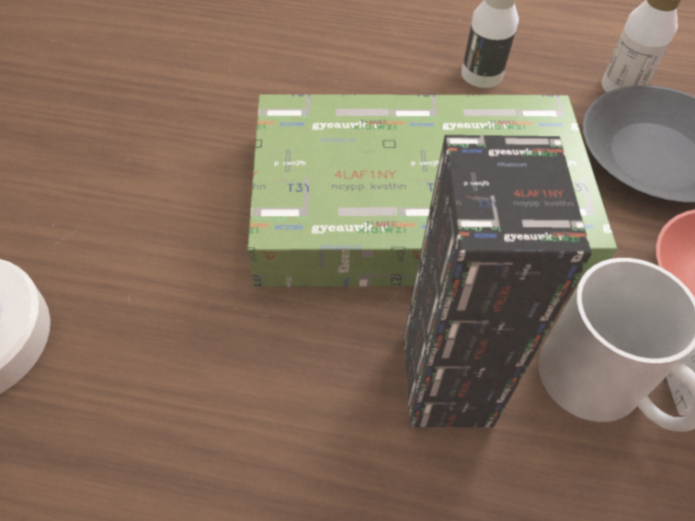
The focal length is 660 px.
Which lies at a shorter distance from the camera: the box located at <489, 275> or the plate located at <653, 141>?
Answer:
The box.
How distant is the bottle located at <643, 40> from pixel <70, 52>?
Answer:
Approx. 615 mm.
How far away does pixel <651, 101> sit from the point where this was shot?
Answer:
Approx. 702 mm.
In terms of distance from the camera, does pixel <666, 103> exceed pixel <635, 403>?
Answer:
Yep.
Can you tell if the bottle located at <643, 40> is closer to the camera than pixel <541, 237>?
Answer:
Nope.
